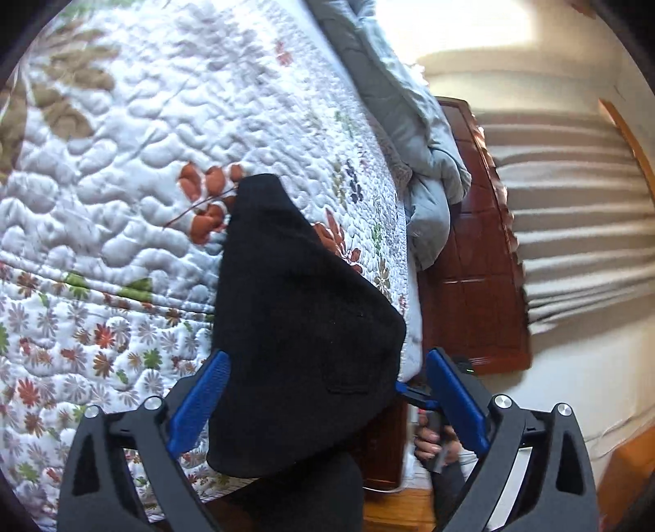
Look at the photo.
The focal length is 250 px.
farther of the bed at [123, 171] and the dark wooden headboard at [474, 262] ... dark wooden headboard
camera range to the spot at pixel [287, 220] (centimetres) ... 21.2
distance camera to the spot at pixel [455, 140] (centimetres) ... 128.9
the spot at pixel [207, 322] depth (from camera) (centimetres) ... 16.4
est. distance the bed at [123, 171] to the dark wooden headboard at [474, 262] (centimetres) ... 131.9
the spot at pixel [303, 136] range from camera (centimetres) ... 29.8
